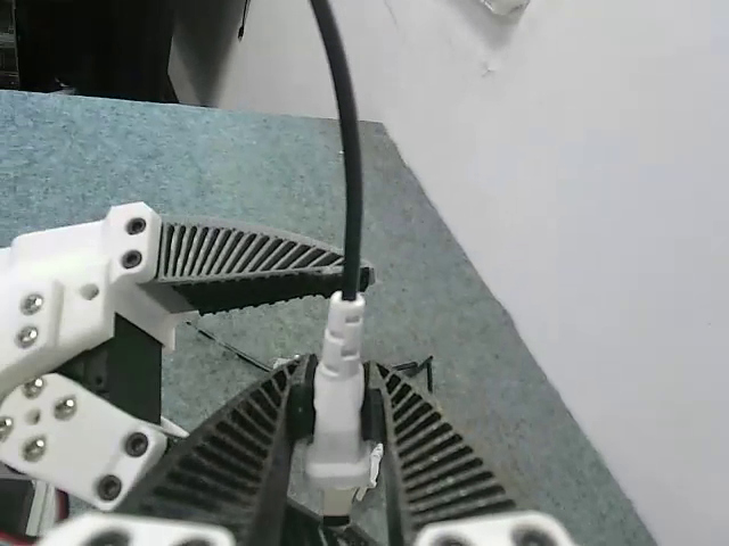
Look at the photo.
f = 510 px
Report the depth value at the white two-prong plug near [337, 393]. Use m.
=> 0.116 metres
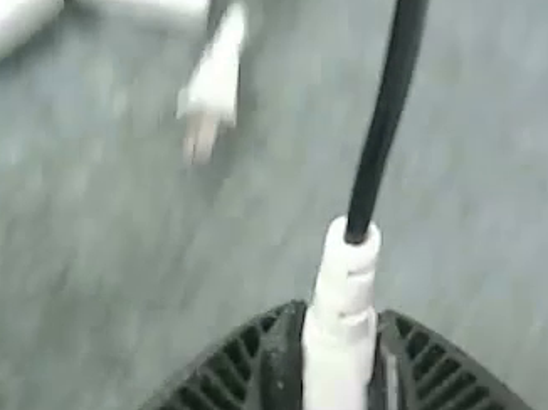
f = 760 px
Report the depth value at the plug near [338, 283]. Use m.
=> 0.115 metres
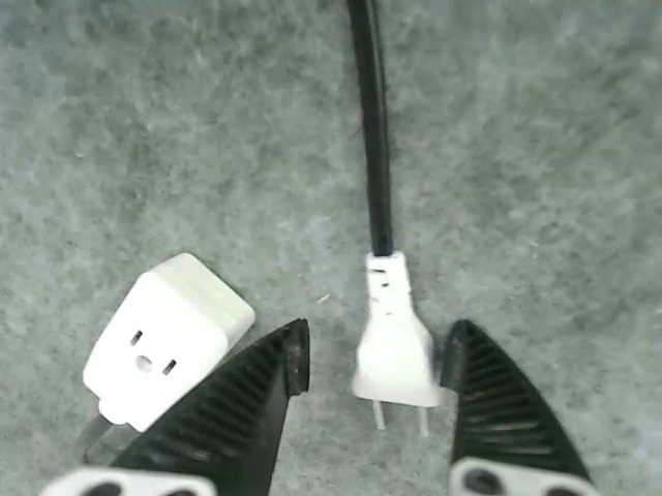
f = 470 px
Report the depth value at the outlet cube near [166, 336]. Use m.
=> 0.121 metres
